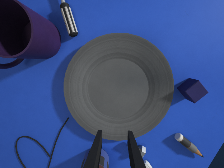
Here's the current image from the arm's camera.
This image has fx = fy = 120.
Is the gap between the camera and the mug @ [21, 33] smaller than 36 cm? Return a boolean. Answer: True
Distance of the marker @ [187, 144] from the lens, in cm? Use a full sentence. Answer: The marker @ [187, 144] sits 30.0 cm from the camera.
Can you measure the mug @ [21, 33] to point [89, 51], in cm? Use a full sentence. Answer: In the real scene, the mug @ [21, 33] and point [89, 51] are separated by 15.4 cm, point to point.
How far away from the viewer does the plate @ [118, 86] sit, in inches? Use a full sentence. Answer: The plate @ [118, 86] has a depth from the camera of 11.4 in.
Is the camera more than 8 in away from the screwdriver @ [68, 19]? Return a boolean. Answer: True
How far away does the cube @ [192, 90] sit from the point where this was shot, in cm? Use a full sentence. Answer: Relative to the camera, the cube @ [192, 90] sits at a depth of 25.8 cm.
